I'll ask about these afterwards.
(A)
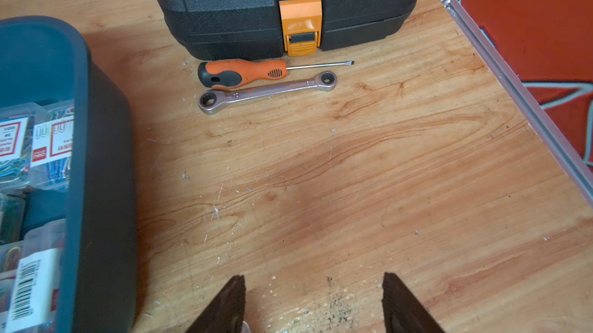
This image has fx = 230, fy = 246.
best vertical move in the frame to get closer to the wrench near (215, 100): up
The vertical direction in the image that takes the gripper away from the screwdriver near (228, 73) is down.
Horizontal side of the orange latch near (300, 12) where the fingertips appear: right
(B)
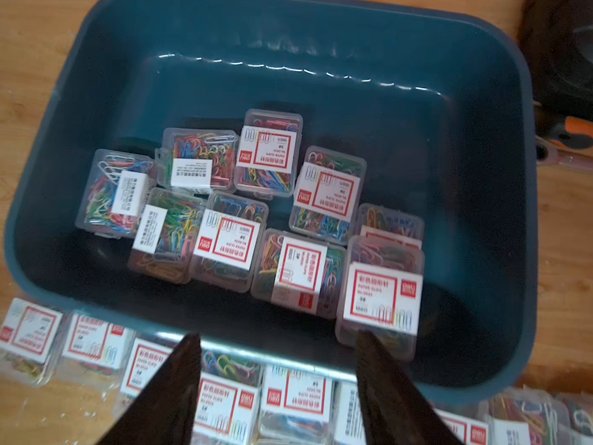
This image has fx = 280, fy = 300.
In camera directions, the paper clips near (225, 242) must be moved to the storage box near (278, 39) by 4.2cm to the right, 16.9cm up and 3.4cm forward.
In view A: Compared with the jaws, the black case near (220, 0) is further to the left in the image.
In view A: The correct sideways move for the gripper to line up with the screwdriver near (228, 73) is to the left.
